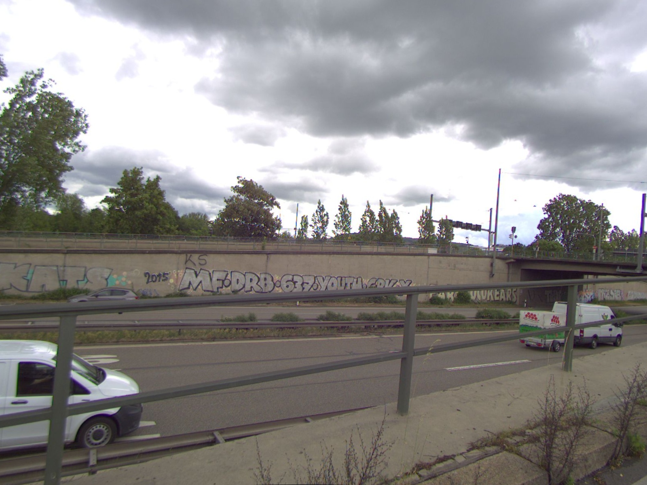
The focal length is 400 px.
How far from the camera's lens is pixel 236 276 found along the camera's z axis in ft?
115

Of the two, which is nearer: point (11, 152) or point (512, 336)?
point (512, 336)

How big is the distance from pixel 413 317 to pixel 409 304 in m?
16.6

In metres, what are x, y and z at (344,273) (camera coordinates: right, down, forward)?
(2.21, 3.19, 42.12)

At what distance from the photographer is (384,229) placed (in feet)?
221

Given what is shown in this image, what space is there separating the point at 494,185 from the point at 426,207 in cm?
1193

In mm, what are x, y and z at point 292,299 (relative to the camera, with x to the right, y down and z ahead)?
(-2842, 5033, 36481)

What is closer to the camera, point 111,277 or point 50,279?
point 50,279

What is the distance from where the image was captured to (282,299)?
120 ft

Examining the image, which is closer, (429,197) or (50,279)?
(50,279)

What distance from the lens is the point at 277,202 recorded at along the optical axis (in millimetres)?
48462

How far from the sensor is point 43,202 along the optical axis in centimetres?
4115

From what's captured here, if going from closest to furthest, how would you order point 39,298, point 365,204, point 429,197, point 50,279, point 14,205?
point 39,298 < point 50,279 < point 14,205 < point 365,204 < point 429,197

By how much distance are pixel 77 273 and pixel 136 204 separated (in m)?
12.2

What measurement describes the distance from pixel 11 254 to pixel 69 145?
18.5 metres

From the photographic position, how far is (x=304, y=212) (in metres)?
52.6

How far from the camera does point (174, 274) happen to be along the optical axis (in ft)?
106

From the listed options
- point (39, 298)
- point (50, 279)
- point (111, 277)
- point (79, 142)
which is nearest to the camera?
point (39, 298)

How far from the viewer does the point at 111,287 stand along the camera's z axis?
29.6 metres

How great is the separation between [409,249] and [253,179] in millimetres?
23954

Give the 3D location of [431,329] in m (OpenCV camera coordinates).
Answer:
(7.07, 5.48, 26.38)

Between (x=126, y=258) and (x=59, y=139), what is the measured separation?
16837 millimetres

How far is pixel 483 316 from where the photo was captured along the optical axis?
31.1m
